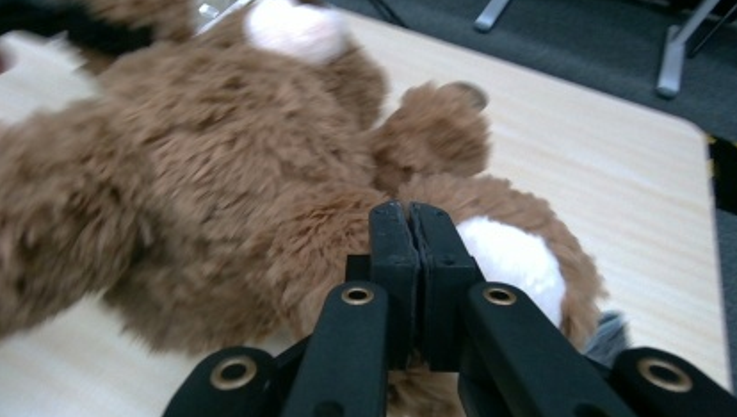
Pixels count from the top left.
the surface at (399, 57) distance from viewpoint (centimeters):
44
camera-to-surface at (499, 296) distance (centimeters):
7
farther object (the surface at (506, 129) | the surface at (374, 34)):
surface at (374, 34)
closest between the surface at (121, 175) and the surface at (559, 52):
surface at (121, 175)
